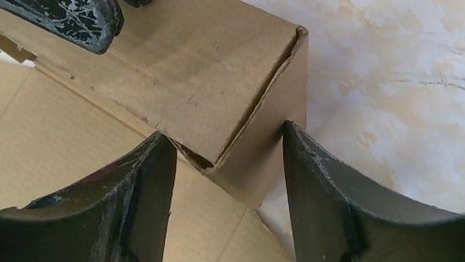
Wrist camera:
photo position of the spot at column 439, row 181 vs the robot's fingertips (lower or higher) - lower
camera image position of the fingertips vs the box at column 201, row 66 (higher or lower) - lower
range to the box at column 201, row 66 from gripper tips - 0.04 meters
